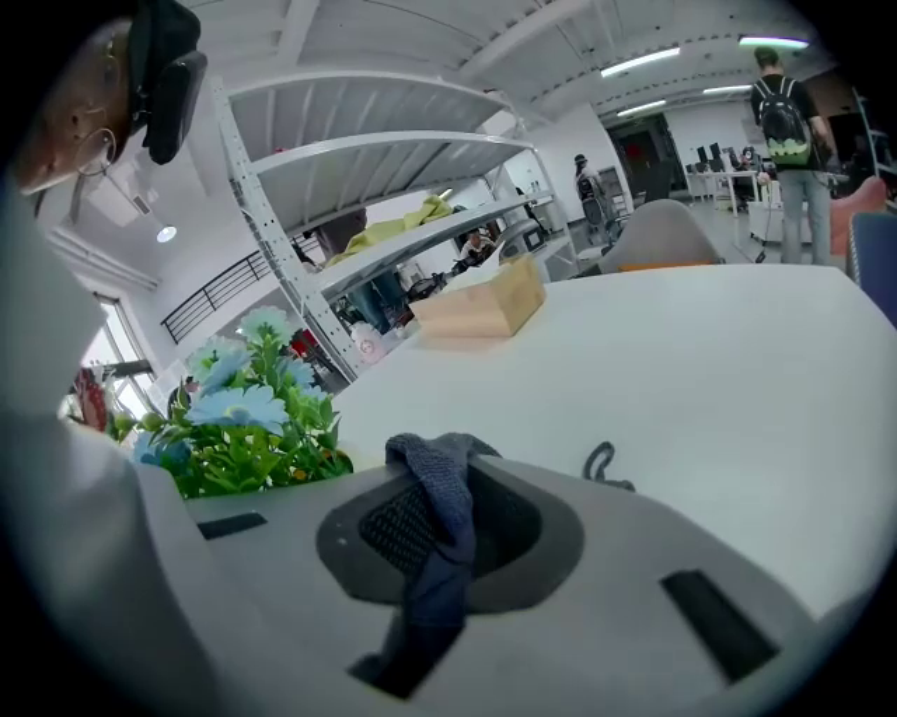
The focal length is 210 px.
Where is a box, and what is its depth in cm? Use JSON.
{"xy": [494, 307], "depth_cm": 26.4}
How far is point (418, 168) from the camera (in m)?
1.02
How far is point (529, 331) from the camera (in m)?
0.27
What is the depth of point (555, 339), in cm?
22.8
